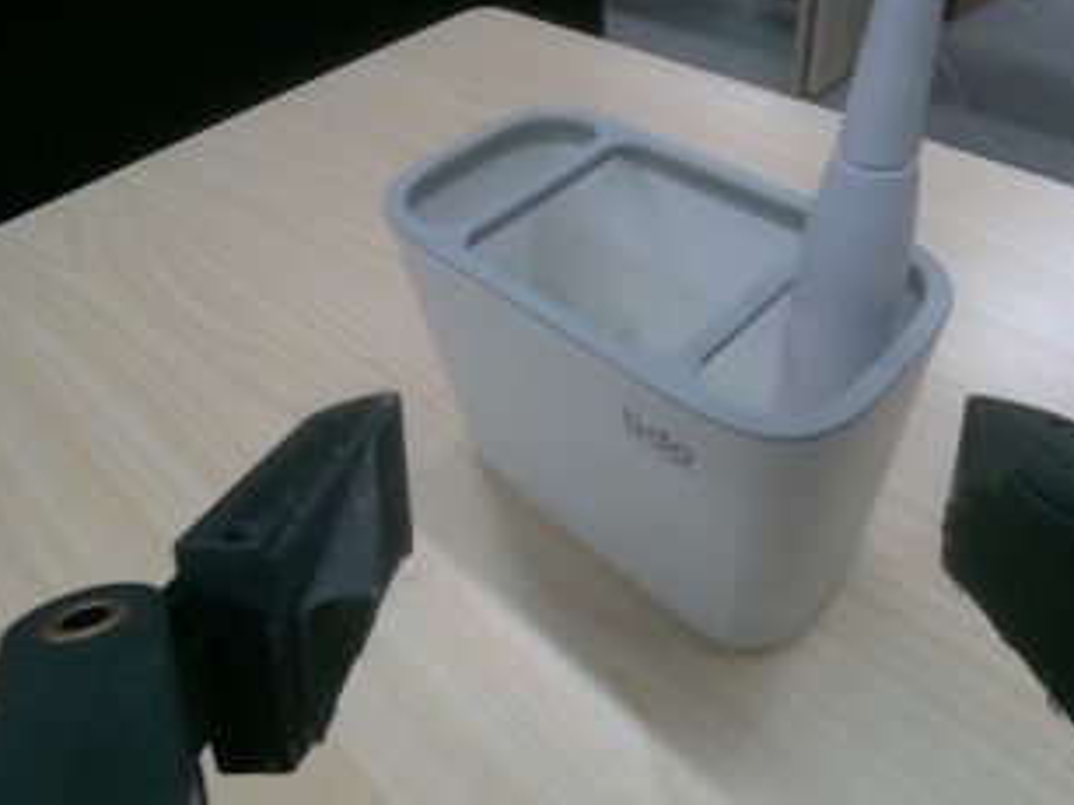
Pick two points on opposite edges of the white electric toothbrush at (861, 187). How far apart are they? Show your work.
Real span ≈ 1.8 cm
Edge pixels: (823, 179), (916, 199)
Span in pixels = √((916 − 823)² + (199 − 179)²) = 95 px
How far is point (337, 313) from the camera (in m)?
0.357
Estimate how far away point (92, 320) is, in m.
0.367
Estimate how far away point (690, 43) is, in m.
1.942
